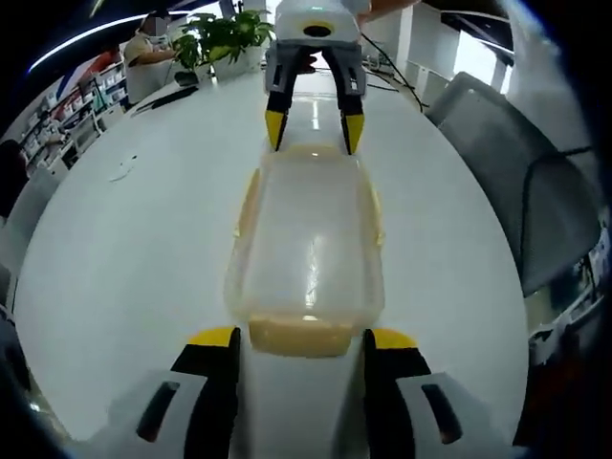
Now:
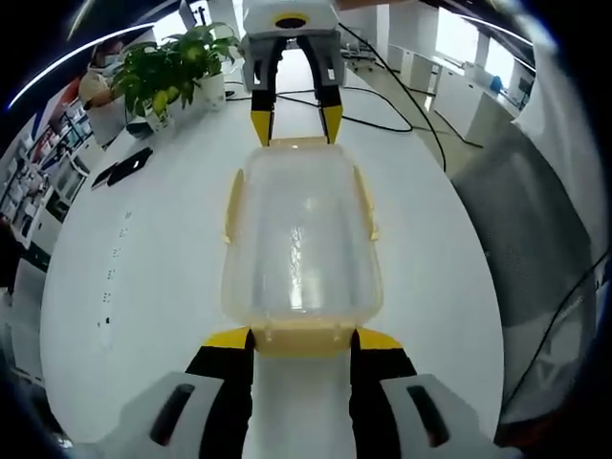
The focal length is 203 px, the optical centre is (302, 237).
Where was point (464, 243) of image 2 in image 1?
[431, 134]
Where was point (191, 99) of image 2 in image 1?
[236, 60]
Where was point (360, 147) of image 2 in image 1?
hidden
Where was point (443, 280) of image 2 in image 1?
[412, 140]
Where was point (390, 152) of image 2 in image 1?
[378, 95]
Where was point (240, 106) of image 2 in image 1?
hidden
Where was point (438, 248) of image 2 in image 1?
[407, 128]
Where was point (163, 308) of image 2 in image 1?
[196, 137]
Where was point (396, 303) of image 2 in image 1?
[374, 136]
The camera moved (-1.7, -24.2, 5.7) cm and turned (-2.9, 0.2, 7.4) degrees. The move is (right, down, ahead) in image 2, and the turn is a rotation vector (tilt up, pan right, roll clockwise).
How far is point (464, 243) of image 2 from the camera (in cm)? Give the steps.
Same point in image 1: (431, 134)
Lens distortion: too large to triangulate
Depth by eye ~ 21.7 cm
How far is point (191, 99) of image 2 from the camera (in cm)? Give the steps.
Same point in image 1: (236, 60)
Lens distortion: too large to triangulate
Depth by eye ~ 38.3 cm
